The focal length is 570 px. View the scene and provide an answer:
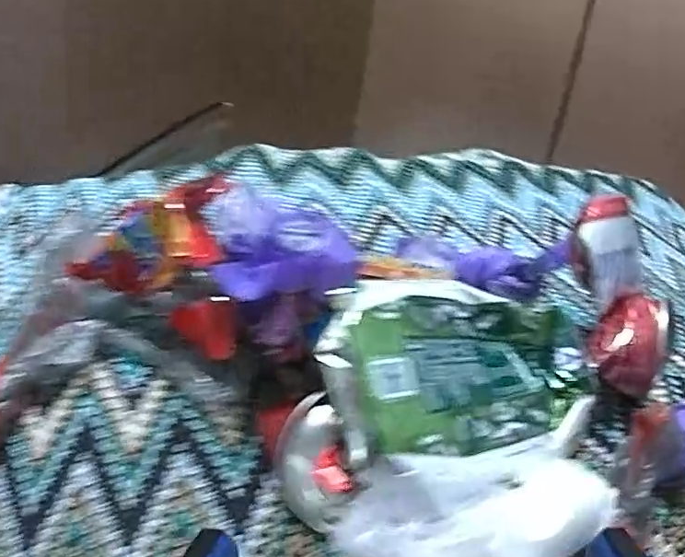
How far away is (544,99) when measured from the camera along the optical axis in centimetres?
111.6

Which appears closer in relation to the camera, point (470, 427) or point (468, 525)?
point (468, 525)

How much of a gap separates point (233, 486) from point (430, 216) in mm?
235

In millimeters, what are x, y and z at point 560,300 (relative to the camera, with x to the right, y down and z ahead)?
(124, 10, 307)

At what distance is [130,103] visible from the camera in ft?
1.73

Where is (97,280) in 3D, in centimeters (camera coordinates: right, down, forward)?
(-11.2, -0.3, 24.3)

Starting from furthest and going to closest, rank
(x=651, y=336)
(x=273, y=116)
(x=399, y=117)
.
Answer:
1. (x=399, y=117)
2. (x=273, y=116)
3. (x=651, y=336)

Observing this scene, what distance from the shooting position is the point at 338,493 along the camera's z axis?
0.18 metres

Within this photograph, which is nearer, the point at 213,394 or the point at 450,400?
the point at 450,400

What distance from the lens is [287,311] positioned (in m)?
0.21

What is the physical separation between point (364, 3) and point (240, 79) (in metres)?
0.49

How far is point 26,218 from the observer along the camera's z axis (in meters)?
0.34

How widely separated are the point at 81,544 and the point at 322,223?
0.473ft

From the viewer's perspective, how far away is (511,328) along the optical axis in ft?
0.70

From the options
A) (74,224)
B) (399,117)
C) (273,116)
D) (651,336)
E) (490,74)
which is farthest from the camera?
(399,117)

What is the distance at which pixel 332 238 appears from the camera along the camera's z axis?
0.20 metres

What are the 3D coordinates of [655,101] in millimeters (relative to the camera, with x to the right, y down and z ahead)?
(634, -403, 1024)

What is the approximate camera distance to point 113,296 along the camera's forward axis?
0.803 ft

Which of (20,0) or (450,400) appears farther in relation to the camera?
(20,0)

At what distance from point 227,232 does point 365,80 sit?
3.599 ft

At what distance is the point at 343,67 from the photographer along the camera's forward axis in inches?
43.25

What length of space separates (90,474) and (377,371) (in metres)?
0.12

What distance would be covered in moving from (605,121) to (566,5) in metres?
0.27
